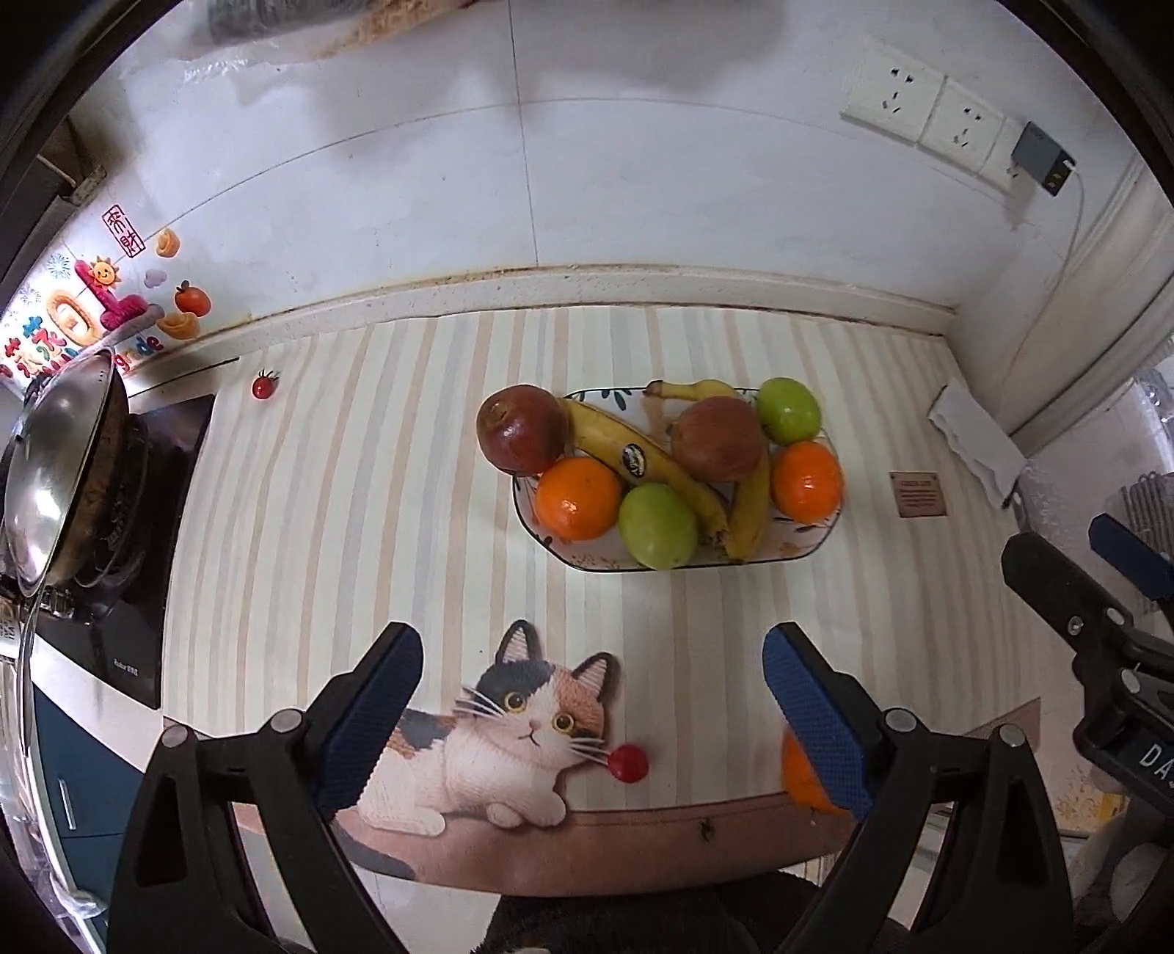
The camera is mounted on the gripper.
Question: Is the green apple seen at (789, 409) positioned on the right or on the left of the dark red apple seen at (523, 428), as seen in the image?
A) left
B) right
Answer: B

Question: Compared with 120 mm, is the dark red apple seen at (523, 428) wider?
A) No
B) Yes
Answer: A

Question: To end up at the dark red apple seen at (523, 428), should the patterned fruit plate seen at (784, 538) be nudged left or right?
A) right
B) left
Answer: B

Question: Given the location of the dark red apple seen at (523, 428), what camera-frame translation (left/right, up/down, forward/back) would bring the cherry tomato seen at (625, 763) to it?
A) right: 69 mm, down: 231 mm and forward: 23 mm
B) right: 69 mm, up: 231 mm and forward: 23 mm
C) left: 69 mm, down: 231 mm and forward: 23 mm
D) left: 69 mm, up: 231 mm and forward: 23 mm
Answer: D

Question: Should the cherry tomato seen at (625, 763) go down or up in the frame in order to reach the green apple seen at (789, 409)?
A) down
B) up
Answer: B

Question: On the screen, which way vertically is the cherry tomato seen at (625, 763) from the patterned fruit plate seen at (784, 538)? Up or down?
A) up
B) down
Answer: B

